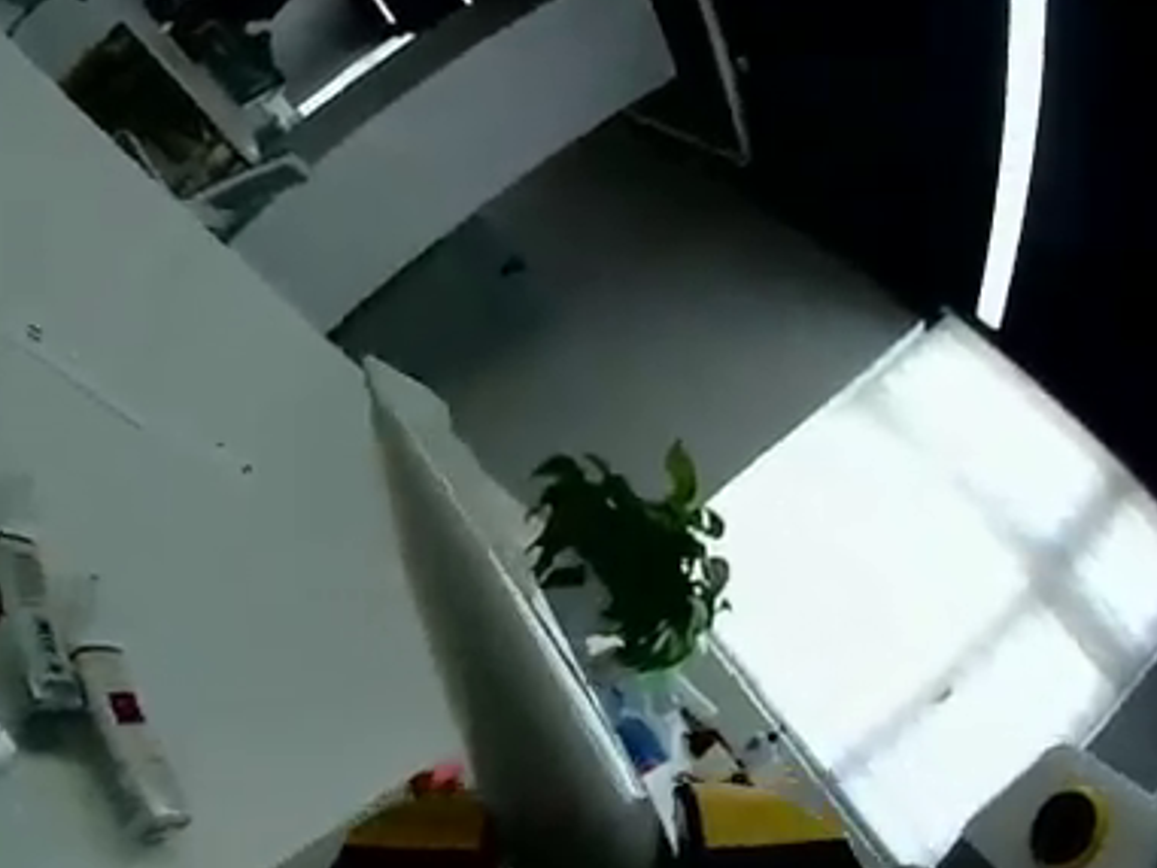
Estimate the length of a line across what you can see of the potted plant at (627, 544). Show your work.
Actual size ≈ 32.0 cm
Endpoints: (621, 474), (640, 670)
Size in the image = √((640 − 621)² + (670 − 474)²) = 197 px
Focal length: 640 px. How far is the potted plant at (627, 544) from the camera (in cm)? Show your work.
Distance = focal length × actual size ÷ size in the image = 640 × 32.0 ÷ 197 = 104.0 cm
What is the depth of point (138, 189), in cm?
61.5
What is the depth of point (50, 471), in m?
0.26
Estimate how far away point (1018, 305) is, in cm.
240.4
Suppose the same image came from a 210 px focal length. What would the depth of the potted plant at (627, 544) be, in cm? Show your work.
Distance = focal length × actual size ÷ size in the image = 210 × 32.0 ÷ 197 = 34.1 cm
